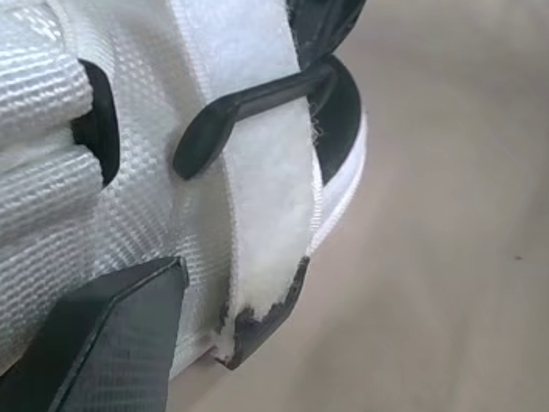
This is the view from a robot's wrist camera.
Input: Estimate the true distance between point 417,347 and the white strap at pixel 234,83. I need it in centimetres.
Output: 6.7 cm
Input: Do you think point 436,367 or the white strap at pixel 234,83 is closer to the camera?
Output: the white strap at pixel 234,83
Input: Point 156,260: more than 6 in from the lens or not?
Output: nope
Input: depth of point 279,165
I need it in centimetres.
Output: 10.2 cm
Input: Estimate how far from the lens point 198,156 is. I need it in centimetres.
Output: 9.1 cm
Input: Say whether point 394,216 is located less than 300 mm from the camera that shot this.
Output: yep
